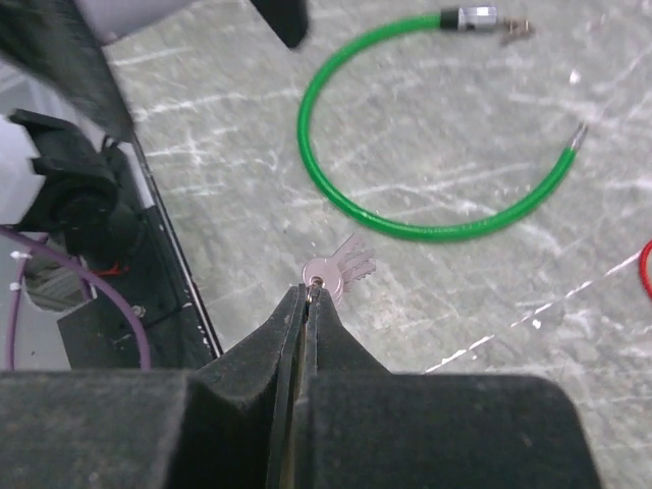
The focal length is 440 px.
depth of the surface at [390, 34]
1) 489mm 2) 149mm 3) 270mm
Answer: 1) 489mm
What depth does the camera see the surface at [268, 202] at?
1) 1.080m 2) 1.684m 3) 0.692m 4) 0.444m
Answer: 4) 0.444m
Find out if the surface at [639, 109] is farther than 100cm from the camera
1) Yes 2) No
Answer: 2) No
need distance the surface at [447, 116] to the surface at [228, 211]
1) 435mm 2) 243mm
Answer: 2) 243mm
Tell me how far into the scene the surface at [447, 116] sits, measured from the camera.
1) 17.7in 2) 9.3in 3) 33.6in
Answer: 1) 17.7in
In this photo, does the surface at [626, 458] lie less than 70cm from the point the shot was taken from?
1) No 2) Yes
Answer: 2) Yes
